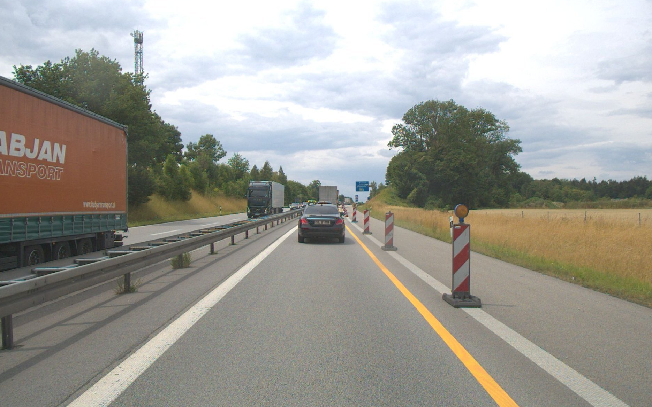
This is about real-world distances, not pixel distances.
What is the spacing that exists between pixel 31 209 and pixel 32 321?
4622 millimetres

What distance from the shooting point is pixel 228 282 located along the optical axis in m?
10.8

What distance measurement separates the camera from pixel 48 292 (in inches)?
259

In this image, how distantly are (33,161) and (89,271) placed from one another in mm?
5541

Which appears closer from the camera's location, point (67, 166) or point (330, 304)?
point (330, 304)

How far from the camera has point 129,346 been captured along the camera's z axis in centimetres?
609

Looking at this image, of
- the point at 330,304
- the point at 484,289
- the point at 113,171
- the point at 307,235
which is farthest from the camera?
the point at 307,235

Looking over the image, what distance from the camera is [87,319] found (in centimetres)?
813

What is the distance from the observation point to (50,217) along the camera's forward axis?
12.7 meters

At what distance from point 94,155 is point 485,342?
12.4 m

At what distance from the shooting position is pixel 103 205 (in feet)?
52.2

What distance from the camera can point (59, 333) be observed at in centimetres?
716

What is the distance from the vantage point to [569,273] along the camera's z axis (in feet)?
40.2

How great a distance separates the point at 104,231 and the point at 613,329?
1332 cm

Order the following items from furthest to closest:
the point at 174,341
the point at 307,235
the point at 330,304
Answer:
the point at 307,235 → the point at 330,304 → the point at 174,341

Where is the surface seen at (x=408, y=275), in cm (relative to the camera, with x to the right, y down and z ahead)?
(175, 147, 1202)

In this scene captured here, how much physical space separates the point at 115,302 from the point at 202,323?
2936 millimetres

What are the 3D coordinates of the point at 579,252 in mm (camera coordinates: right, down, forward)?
(9512, 1748, 21066)

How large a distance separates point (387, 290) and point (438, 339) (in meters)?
3.63

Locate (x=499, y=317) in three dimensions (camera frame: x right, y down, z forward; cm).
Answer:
(236, 148, 765)

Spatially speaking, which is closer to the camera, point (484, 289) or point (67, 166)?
point (484, 289)

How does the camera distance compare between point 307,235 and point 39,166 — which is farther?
point 307,235

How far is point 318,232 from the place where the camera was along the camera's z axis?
2042 cm
